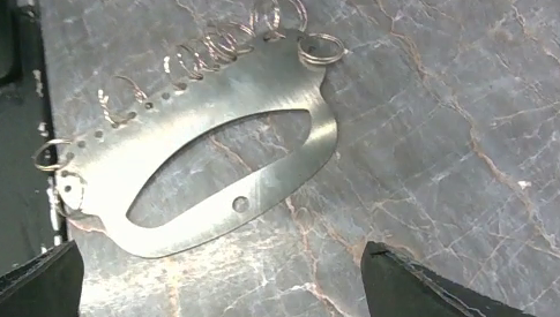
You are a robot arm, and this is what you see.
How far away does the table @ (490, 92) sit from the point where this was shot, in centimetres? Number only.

25.0

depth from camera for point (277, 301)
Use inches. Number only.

8.6

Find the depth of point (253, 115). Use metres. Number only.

0.255

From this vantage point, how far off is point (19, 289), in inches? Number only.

3.8

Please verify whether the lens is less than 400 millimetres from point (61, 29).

yep

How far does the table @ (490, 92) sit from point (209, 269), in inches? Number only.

6.2

